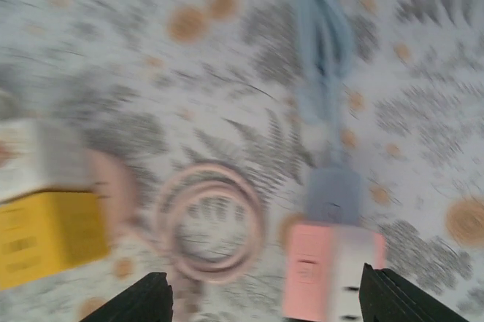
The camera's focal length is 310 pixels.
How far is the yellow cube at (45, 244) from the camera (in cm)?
22.3
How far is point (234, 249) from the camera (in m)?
0.290
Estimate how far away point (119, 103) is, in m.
0.321
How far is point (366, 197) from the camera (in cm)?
27.9
